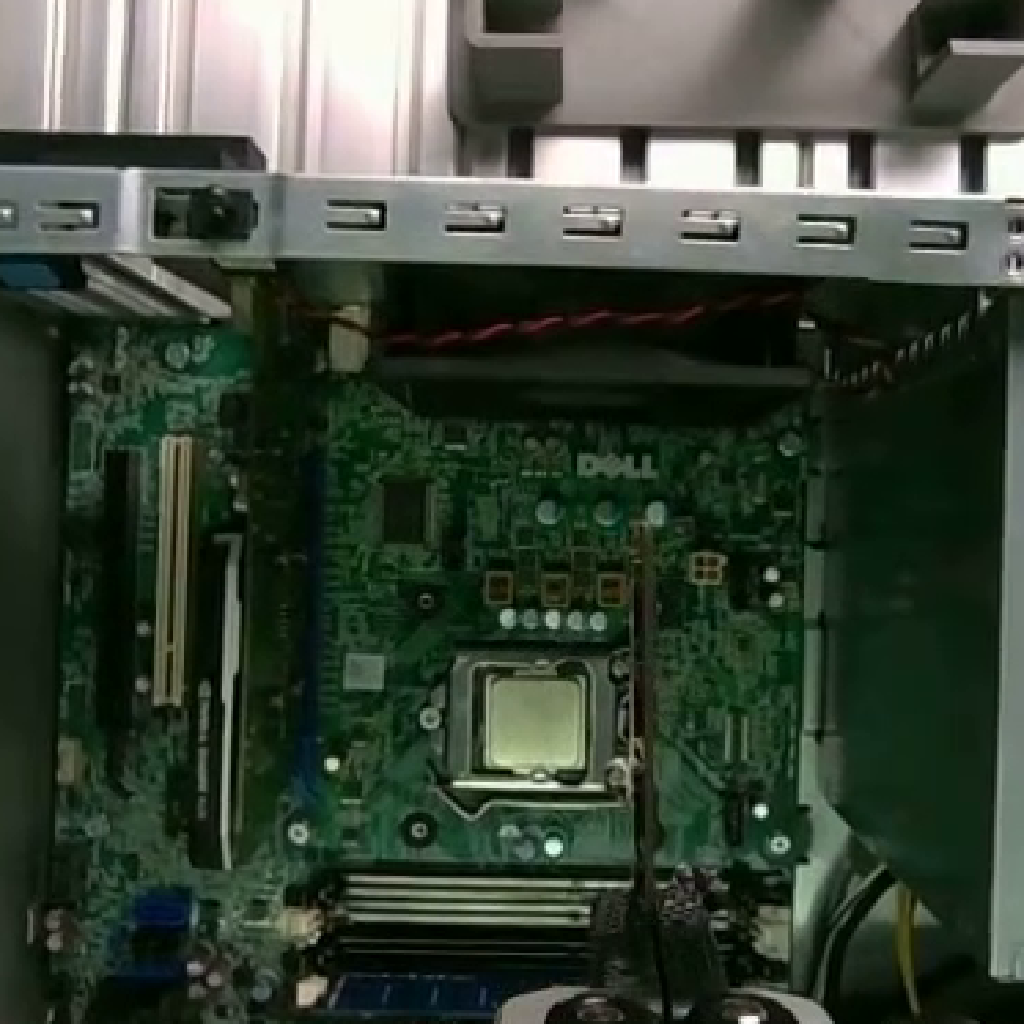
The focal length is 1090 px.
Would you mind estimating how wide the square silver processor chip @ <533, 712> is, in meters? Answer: 0.034 meters
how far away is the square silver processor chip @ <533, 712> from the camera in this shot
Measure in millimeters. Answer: 353 millimeters
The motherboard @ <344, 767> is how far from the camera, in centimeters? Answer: 35.6 centimeters
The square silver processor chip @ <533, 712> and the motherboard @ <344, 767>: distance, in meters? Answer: 0.065 meters
